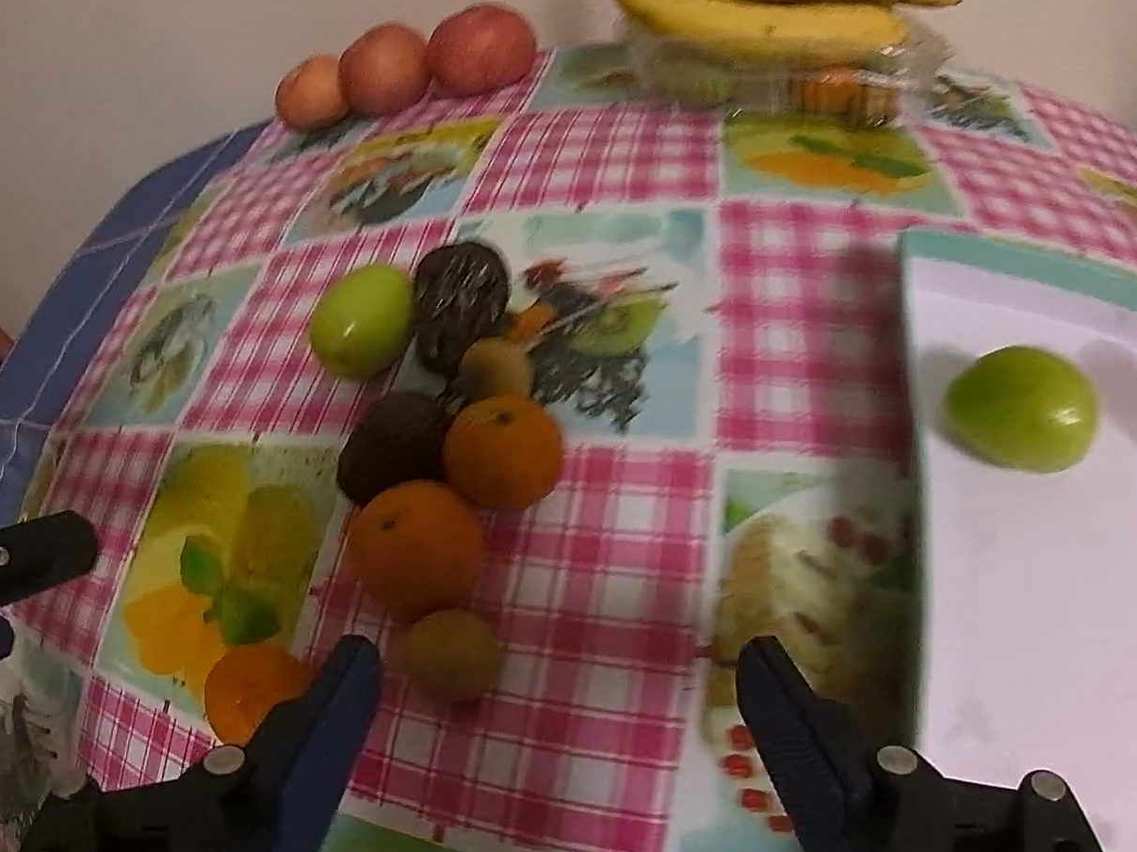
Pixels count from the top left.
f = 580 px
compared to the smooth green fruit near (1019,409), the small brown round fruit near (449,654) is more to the left in this shot.
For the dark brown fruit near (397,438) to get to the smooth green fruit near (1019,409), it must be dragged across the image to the right.
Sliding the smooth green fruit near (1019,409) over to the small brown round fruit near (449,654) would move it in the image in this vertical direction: down.
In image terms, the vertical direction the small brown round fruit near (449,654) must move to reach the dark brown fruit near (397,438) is up.
